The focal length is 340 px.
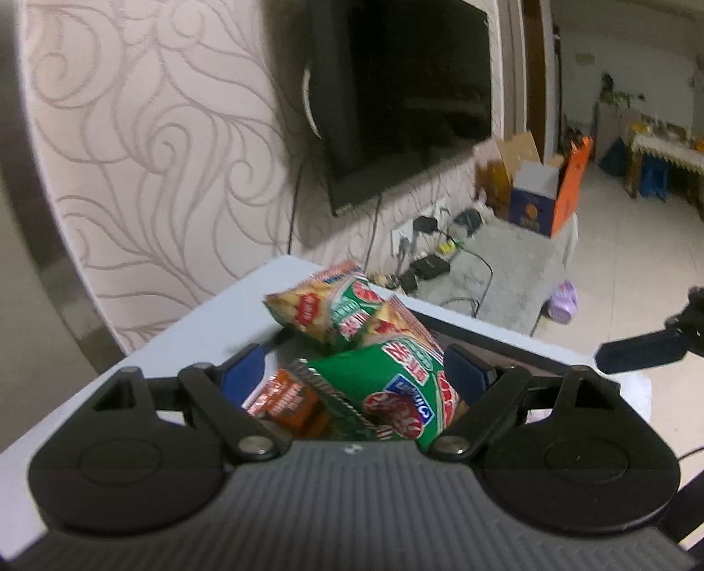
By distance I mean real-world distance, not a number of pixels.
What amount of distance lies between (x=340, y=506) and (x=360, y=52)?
0.674 m

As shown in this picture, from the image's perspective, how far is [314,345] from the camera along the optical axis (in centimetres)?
28.3

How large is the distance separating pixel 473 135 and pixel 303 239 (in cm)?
75.3

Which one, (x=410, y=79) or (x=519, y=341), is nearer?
(x=519, y=341)

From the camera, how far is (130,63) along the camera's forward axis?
1.015ft

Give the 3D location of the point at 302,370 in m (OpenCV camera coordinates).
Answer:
(-0.028, 0.048, 0.184)

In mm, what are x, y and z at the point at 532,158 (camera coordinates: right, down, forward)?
(855, -595, 1336)

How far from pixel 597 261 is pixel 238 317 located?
2.292 m

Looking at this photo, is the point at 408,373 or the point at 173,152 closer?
the point at 408,373

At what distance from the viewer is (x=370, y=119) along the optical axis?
609 mm

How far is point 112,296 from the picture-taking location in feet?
1.356

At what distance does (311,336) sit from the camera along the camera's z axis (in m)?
0.275

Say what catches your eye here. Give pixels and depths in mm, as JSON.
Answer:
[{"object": "white table", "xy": [179, 333], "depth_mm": 376}, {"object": "wall-mounted TV", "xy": [408, 90], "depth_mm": 672}, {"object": "purple slipper", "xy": [563, 301], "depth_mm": 1392}, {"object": "green snack bag", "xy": [394, 387], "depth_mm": 175}]

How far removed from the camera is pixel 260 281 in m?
0.457

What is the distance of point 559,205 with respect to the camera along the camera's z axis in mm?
1112

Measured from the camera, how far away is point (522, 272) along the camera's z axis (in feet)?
3.276

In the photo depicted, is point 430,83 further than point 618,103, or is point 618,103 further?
point 618,103

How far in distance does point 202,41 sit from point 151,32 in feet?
0.293
